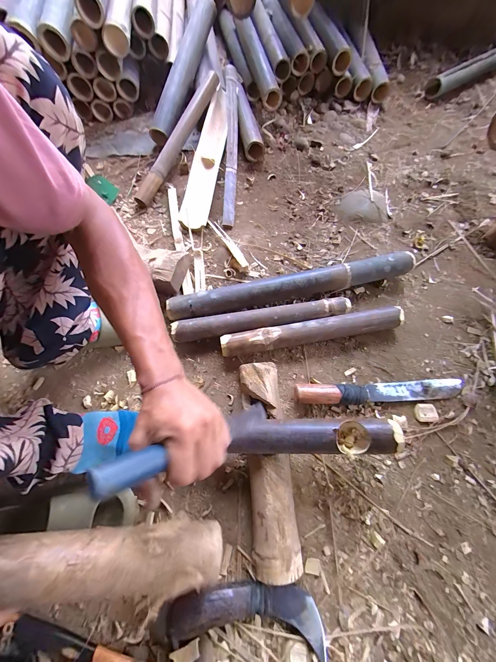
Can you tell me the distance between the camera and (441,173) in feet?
2.56

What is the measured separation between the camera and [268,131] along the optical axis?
786 millimetres

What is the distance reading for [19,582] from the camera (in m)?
0.25

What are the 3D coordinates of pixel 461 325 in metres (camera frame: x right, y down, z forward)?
(0.486, -0.012, 0.557)

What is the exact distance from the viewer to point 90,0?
593mm

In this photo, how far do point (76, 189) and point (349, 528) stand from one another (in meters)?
0.60

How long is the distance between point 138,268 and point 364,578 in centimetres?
56.0

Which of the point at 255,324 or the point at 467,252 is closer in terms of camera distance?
the point at 255,324

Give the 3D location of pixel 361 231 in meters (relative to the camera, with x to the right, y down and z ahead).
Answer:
(0.306, -0.270, 0.661)

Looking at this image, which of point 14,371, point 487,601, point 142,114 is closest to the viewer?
point 487,601

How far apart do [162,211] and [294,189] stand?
38.6 cm

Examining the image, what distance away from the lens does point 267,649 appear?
1.116 ft

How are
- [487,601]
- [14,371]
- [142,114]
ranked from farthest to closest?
[142,114]
[14,371]
[487,601]

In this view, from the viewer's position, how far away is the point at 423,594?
37.3 centimetres

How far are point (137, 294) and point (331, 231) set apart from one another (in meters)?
0.56

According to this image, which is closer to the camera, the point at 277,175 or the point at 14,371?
the point at 14,371

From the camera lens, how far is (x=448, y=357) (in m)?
0.53

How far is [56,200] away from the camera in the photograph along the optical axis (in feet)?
0.79

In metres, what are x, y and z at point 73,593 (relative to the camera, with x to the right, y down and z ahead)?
(-0.185, 0.278, 0.259)

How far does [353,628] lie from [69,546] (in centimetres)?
40.5

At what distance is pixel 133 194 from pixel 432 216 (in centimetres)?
87.7

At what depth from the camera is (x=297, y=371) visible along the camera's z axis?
0.51 m

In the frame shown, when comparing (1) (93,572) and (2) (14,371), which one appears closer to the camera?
(1) (93,572)
